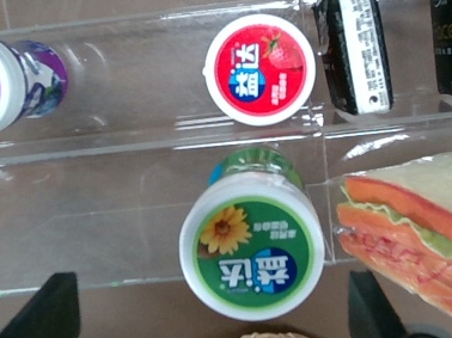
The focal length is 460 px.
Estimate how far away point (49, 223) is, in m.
0.262
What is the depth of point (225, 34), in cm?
22.5
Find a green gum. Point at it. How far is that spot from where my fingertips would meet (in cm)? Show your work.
Where the fingertips would meet: pixel (217, 276), depth ≈ 15.5 cm
Green gum: pixel (251, 245), depth ≈ 17.4 cm
Forward = object depth - fingertip depth = 17.4 - 15.5 = 1.9 cm
Right of the fingertips ≈ 1.2 cm
Down from the fingertips ≈ -0.5 cm
Total distance = √(forward² + right² + down²) = √(1.9² + 1.2² + (-0.5)²) = 2.3 cm
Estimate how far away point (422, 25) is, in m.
0.380
